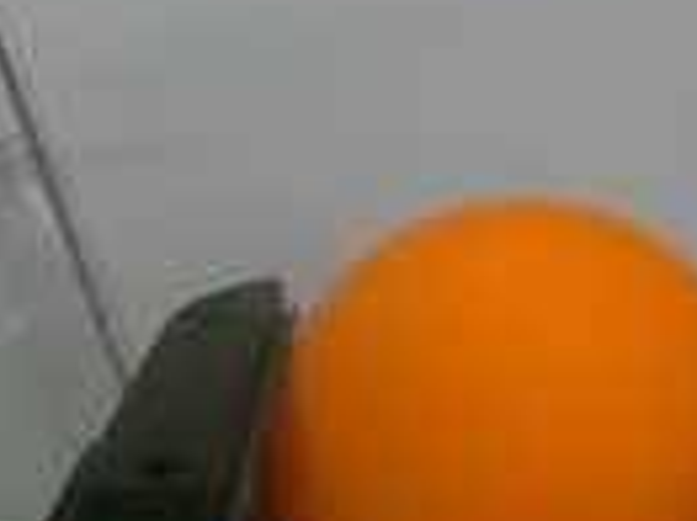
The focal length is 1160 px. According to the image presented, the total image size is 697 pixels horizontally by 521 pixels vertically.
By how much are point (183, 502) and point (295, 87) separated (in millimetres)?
199

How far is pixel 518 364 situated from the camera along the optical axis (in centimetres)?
6.8

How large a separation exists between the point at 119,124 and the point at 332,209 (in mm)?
50

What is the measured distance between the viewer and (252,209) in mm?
243

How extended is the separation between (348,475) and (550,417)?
16 millimetres

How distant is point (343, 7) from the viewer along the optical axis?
0.907 ft

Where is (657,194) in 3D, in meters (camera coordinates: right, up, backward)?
(0.069, 0.015, -0.257)

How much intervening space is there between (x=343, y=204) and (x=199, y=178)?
3.1cm

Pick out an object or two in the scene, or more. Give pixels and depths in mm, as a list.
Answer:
- orange ball [524, 449]: 70 mm

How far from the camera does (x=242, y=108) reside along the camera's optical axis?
0.844 feet

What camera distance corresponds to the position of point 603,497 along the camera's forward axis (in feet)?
0.23

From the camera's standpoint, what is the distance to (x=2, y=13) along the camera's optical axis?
0.26m

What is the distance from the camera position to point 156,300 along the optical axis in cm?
22.9

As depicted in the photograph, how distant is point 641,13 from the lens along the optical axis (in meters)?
0.29

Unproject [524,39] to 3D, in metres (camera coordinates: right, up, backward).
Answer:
(0.042, 0.053, -0.277)
